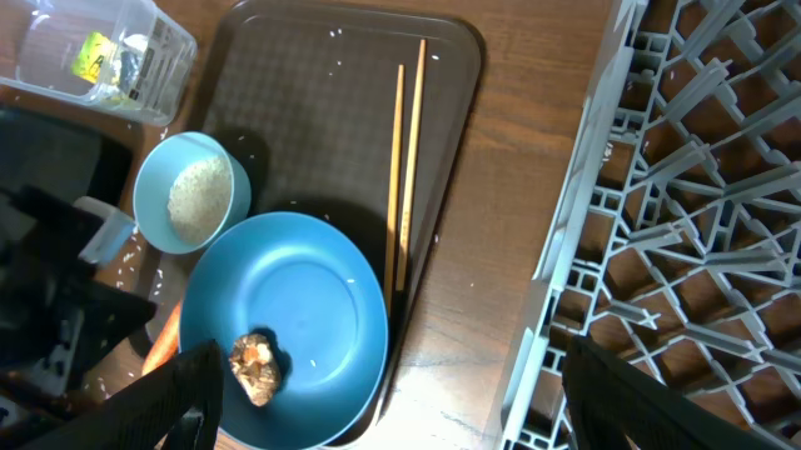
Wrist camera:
When a scanner sweeps this picture from top to bottom, does it reach the carrot at 165,348 later than the light-blue cup at 190,148?
yes

If the gripper's shell got scuffed by the light-blue cup at 190,148, which side, right or left in the camera's view, would the scuff least likely be on?
right

Which side of centre, right or left, is the only one the light-blue cup at 190,148 is absent from?
right

If someone wants to set a spoon beside the carrot at 165,348 on the same side as the gripper, which side, left or right, in the camera's view should they use?
right

